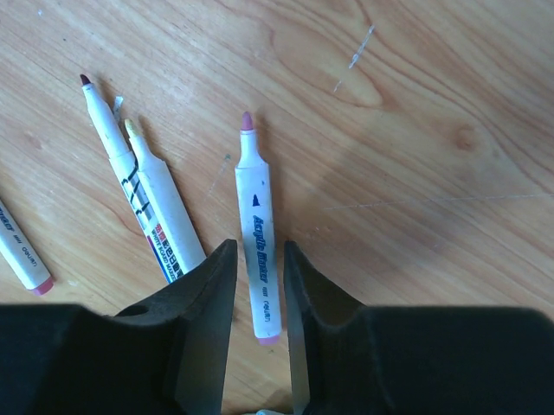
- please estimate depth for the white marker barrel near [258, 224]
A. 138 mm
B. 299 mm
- A
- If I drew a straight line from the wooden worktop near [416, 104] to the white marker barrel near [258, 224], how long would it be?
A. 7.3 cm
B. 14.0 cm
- A
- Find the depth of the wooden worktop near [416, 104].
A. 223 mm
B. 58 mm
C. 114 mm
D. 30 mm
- C
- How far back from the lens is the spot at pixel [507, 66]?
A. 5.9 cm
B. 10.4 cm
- B
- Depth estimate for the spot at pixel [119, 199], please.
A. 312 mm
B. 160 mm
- B
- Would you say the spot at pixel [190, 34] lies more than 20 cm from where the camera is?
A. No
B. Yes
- A
